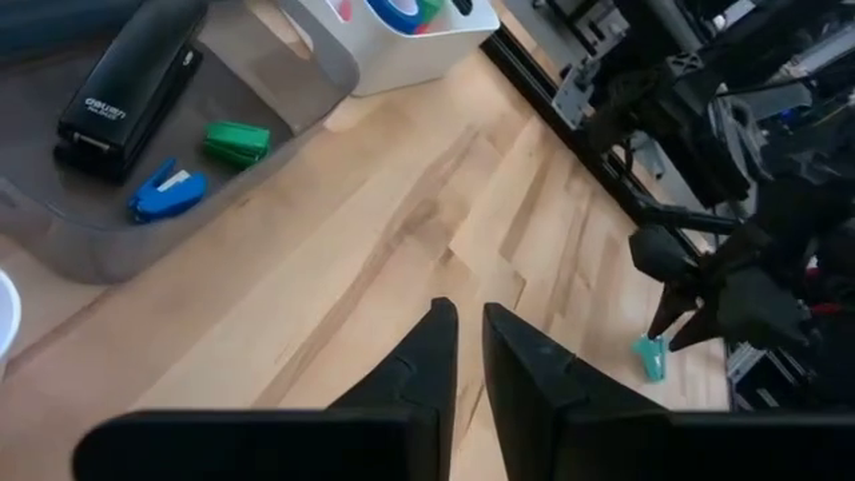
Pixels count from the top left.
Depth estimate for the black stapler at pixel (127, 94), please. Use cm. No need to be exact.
24 cm.
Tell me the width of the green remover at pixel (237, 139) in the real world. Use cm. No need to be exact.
4 cm.
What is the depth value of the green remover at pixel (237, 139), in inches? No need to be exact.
11 in.
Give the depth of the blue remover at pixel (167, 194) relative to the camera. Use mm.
252 mm.
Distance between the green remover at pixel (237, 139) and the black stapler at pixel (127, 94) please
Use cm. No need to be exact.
7 cm.
